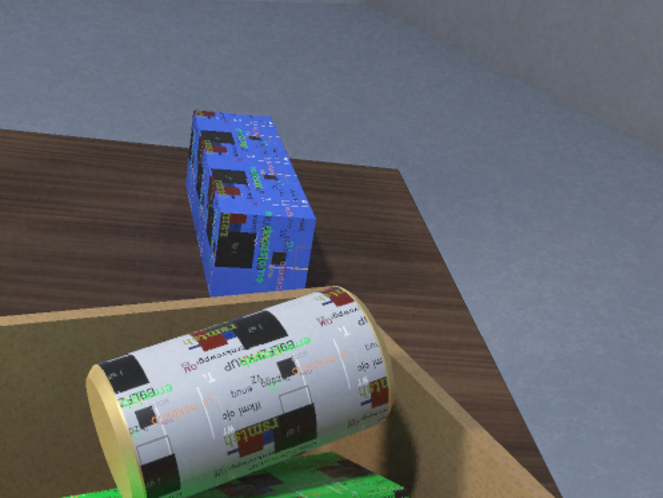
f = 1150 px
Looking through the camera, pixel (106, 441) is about 49.0 cm away.
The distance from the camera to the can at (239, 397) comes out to 47.0 cm.
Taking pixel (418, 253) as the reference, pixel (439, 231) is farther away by 185.1 cm.
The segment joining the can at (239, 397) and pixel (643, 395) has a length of 189.6 cm.
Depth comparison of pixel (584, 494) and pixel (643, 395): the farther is pixel (643, 395).
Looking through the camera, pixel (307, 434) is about 48.7 cm away.
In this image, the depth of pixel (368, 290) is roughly 91.2 cm.
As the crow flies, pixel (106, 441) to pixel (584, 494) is 153.2 cm.
